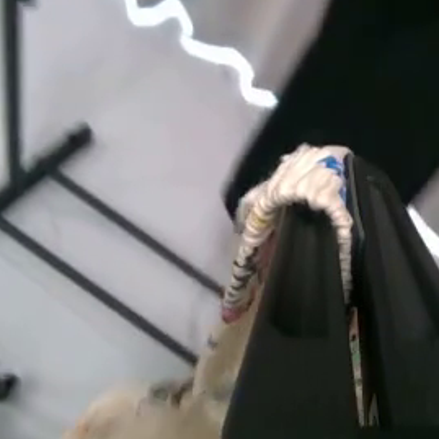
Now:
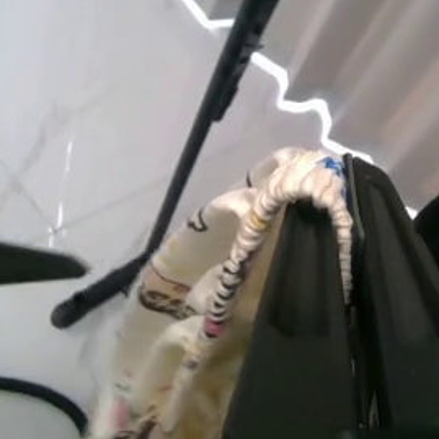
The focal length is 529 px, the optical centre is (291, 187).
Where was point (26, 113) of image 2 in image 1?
out of view
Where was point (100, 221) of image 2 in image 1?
out of view
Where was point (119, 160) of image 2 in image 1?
out of view
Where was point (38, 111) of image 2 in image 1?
out of view
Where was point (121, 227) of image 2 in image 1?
out of view
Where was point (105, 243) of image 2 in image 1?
out of view
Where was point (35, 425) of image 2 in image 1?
out of view
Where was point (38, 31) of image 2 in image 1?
out of view
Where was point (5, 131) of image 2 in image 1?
out of view
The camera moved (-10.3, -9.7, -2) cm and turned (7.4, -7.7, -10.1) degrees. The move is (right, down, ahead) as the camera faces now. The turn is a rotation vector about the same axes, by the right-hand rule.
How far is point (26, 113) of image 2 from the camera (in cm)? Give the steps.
Same point in image 1: out of view, so can't triangulate
Depth by eye ≈ 117.9 cm
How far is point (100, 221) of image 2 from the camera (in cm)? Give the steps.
Same point in image 1: out of view, so can't triangulate
Depth by eye ≈ 111.5 cm
